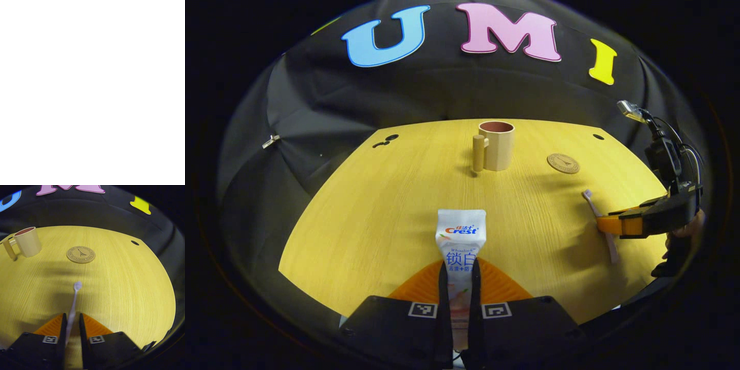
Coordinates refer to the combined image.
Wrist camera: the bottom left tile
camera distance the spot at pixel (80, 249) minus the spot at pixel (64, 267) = 60 mm
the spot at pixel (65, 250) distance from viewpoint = 253 mm
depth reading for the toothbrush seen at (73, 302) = 157 mm
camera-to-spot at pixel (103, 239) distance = 360 mm
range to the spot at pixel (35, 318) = 115 mm
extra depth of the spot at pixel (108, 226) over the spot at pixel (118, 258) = 158 mm
